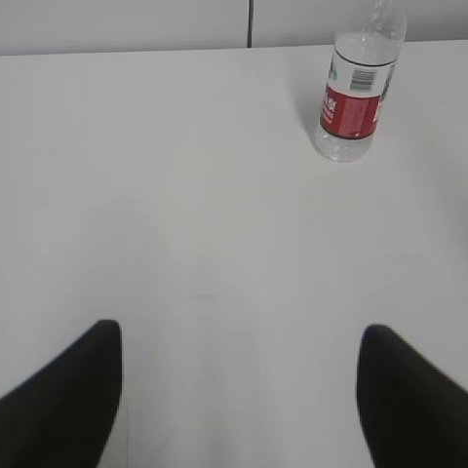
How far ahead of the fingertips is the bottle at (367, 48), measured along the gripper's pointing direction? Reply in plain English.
36.7 centimetres or so.

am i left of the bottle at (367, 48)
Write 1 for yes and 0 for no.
1

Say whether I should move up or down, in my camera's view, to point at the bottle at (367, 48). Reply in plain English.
Up.

